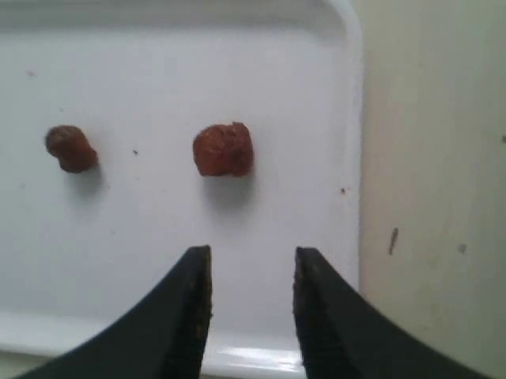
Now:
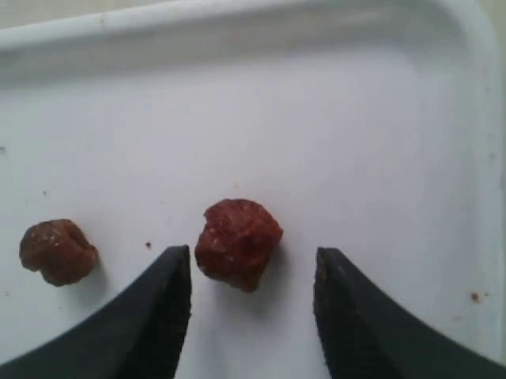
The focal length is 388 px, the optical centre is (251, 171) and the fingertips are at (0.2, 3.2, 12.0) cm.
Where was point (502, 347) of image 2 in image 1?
[358, 238]
